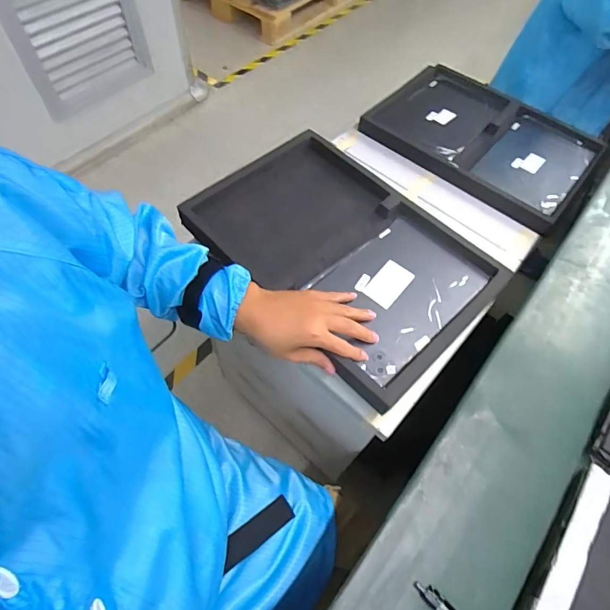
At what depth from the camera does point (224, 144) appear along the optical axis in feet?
5.36

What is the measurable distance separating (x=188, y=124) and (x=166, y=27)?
1.066 ft

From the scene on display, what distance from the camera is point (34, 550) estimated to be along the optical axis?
9.31 inches

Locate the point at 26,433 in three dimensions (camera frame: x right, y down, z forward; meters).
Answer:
(-0.153, 0.071, 0.224)

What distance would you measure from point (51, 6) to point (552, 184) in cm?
137.4

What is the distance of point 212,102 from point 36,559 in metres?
1.76

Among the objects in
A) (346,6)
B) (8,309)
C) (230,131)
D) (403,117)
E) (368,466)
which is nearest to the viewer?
(8,309)

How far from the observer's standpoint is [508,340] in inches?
19.09

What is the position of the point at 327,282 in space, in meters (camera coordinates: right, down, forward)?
(0.031, -0.031, 0.580)

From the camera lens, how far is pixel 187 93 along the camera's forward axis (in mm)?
1628

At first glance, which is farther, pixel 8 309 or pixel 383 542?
pixel 383 542

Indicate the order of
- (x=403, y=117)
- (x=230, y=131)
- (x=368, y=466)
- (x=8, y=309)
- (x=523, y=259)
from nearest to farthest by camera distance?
(x=8, y=309) < (x=523, y=259) < (x=403, y=117) < (x=368, y=466) < (x=230, y=131)

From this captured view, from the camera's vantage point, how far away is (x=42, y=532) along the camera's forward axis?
0.794ft

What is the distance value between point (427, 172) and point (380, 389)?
47.6 centimetres

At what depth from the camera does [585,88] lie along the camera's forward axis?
0.99 metres

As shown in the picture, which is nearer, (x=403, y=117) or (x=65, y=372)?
(x=65, y=372)

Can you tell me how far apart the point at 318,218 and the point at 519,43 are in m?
0.86

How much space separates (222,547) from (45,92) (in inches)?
54.92

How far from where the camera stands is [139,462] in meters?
0.34

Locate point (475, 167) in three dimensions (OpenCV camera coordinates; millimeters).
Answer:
(319, -258, 763)

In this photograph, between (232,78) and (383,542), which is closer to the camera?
(383,542)

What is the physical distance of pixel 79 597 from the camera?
25.7 cm

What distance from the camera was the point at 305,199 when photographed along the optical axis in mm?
674
